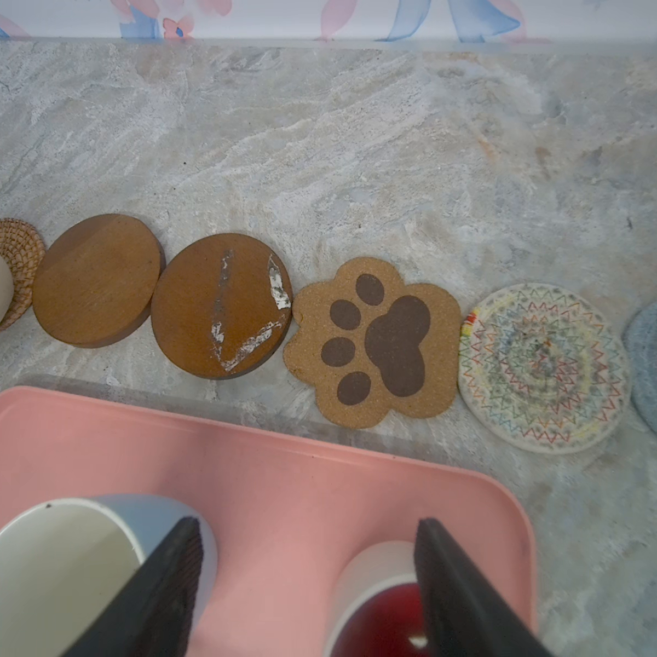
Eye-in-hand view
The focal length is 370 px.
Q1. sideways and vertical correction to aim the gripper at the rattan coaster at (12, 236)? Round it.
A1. 27 cm to the left / 1 cm up

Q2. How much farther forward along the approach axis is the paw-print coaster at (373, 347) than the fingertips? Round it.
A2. 17 cm

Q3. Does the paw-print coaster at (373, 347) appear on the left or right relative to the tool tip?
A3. Right

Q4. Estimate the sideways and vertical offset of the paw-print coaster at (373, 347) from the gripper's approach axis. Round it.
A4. 4 cm to the right / 4 cm down

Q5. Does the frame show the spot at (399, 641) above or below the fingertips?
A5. Below

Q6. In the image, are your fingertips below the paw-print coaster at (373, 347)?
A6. Yes

